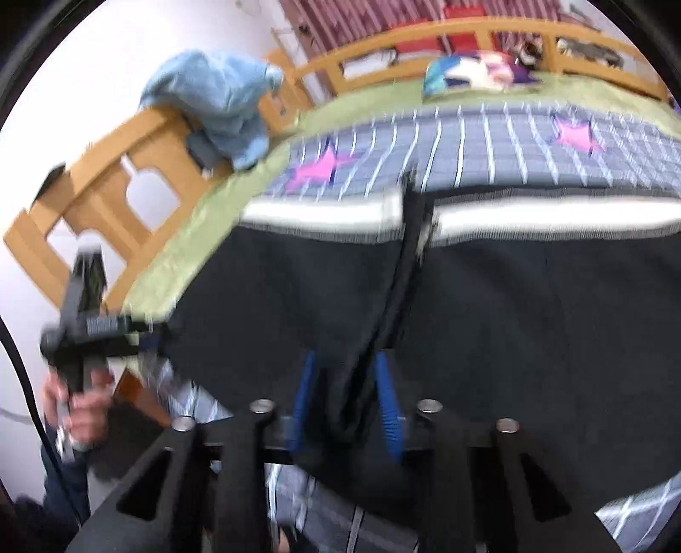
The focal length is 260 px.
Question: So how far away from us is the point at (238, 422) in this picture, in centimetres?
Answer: About 6.9 cm from the camera.

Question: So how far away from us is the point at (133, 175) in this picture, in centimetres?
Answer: About 49.5 cm from the camera.

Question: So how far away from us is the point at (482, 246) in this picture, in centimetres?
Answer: About 18.8 cm from the camera.

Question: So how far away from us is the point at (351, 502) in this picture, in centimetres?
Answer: About 11.7 cm from the camera.

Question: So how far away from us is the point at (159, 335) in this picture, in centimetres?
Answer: About 21.2 cm from the camera.

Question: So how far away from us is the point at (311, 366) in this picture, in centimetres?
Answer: About 10.8 cm from the camera.

